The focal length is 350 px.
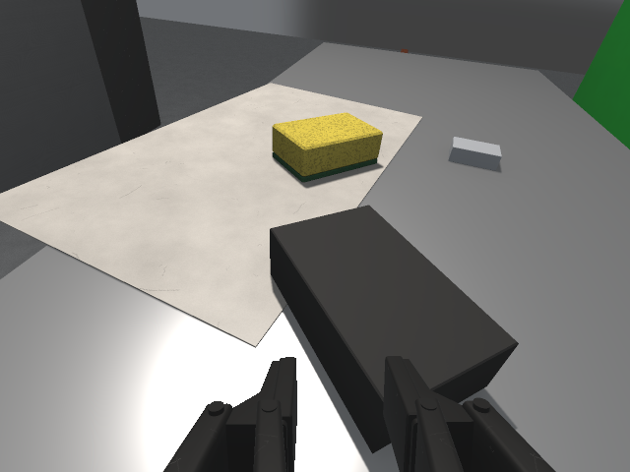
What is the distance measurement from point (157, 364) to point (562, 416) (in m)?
0.215

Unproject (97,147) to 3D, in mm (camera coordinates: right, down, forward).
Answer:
(-961, -394, 1541)

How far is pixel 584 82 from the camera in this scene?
2.849ft

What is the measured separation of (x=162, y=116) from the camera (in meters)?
2.043

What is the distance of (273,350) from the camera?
7.81 inches

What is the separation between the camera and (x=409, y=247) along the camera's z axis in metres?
0.213

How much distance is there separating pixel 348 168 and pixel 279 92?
0.894 ft

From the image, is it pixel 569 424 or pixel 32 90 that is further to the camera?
pixel 32 90

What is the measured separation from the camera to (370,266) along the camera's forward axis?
19.7 cm

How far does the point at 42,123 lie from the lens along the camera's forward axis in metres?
1.274

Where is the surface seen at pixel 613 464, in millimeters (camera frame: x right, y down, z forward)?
(141, 108, 165)

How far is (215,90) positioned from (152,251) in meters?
2.538

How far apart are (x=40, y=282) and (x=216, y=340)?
0.412 ft

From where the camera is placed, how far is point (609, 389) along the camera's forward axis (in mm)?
195

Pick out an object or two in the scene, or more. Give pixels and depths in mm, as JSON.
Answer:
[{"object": "block", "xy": [474, 153], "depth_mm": 401}, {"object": "sponge", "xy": [325, 146], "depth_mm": 334}, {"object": "box", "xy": [381, 313], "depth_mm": 171}]

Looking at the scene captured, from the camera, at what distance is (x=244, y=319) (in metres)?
0.212

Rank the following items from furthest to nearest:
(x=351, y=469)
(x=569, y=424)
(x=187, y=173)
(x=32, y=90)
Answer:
1. (x=32, y=90)
2. (x=187, y=173)
3. (x=569, y=424)
4. (x=351, y=469)

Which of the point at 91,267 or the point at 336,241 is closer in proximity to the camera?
the point at 336,241
